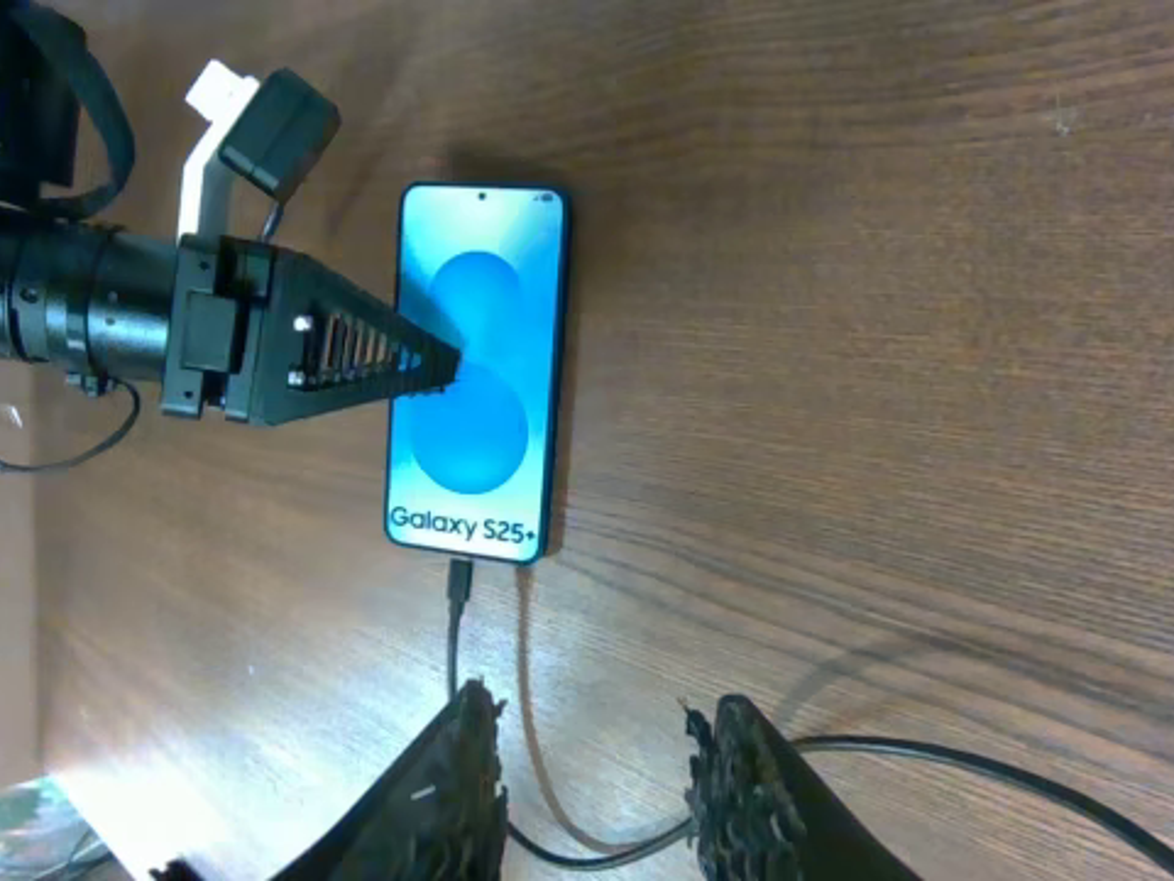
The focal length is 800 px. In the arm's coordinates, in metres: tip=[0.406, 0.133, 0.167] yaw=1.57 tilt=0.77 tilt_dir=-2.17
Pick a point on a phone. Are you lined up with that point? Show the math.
Phone: at (483, 233)
Spot straight below the gripper: (989, 548)
Offset right in the image ≈ -0.195 m
Offset up in the image ≈ 0.116 m
Image right, in the arm's axes = (cos(yaw), sin(yaw)) = (cos(1.57), sin(1.57)) = (0.001, 1.000)
Image up, in the arm's axes = (-sin(yaw), cos(yaw)) = (-1.000, 0.001)
Move = offset right × image right + offset up × image up = -0.195 × (0.001, 1.000) + 0.116 × (-1.000, 0.001) = (-0.116, -0.195) m
New position = tip + move = (0.406, 0.133) + (-0.116, -0.195) = (0.290, -0.062) m
Length of the move = √((-0.116)² + (-0.195)²) = 0.227 m
Lined up (within 0.02 m)? 0.227 ≥ 0.02, so no
